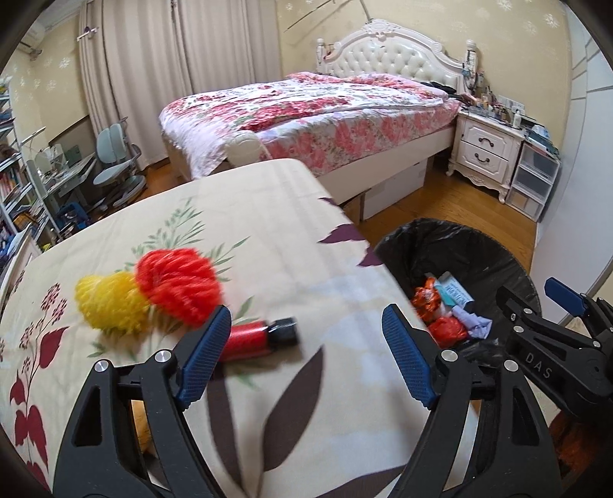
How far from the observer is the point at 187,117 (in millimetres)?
962

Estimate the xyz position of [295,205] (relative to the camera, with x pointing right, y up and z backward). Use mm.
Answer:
(-13, 49, -271)

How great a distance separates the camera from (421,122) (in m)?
1.01

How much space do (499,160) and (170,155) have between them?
2.68 meters

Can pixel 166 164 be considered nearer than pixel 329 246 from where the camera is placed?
No

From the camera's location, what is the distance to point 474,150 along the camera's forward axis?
1.28m

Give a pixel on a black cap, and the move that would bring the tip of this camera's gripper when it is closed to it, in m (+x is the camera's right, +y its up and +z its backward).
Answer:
(283, 332), offset (-0.014, -0.017, -0.007)

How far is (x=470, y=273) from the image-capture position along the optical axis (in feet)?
1.08

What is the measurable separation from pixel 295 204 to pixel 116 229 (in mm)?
281

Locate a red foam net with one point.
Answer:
[178, 284]

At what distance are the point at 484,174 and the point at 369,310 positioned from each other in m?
1.77

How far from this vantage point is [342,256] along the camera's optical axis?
0.682 feet

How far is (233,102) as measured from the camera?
1.02 metres

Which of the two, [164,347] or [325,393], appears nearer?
[325,393]

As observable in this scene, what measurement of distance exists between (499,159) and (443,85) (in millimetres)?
735

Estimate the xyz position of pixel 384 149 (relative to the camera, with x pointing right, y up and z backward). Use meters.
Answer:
(0.335, 0.426, -0.935)

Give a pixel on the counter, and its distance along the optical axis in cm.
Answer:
(268, 215), 25.9 cm

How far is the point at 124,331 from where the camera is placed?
0.15 metres

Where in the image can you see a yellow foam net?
[109, 303]

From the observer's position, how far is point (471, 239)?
31.9 centimetres

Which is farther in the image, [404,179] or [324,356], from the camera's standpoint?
[404,179]
